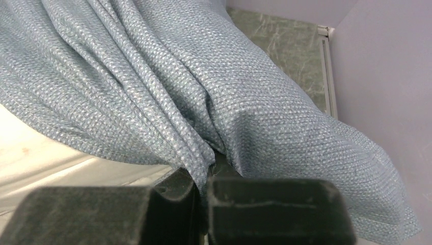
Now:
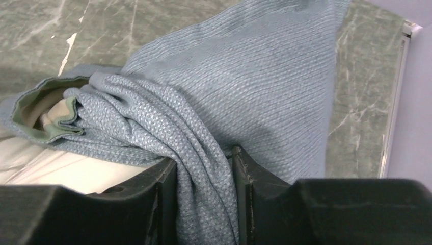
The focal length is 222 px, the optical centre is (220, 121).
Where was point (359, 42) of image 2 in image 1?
[286, 45]
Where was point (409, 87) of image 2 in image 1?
[338, 72]
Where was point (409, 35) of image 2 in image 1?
[327, 36]
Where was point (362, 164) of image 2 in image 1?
hidden
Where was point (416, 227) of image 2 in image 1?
on the gripper
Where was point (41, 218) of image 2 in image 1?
on the gripper
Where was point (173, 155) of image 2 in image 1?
moved
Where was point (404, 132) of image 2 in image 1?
[344, 106]
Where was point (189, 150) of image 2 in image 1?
moved
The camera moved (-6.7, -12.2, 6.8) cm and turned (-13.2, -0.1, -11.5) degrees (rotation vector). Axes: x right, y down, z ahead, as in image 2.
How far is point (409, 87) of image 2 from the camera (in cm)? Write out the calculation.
In image 1: (338, 72)
Lens distortion: small
Corrected for the turn = (338, 72) rotated by (13.2, 0.1, 11.5) degrees = (360, 42)
Disparity in x = 360 - 409 = -49 px
Pixels from centre = 360 - 220 = 140 px
Depth = (focal length * move right - pixels from centre * move ahead) / disparity = (222 * (-6.7) - 140 * 6.8) / (-49) = (-1487.4 - 952) / (-49) = -2439.4 / (-49) = 49.8 cm
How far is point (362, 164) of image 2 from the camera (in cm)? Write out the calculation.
In image 1: hidden, so can't triangulate
Depth by eye: about 43.3 cm
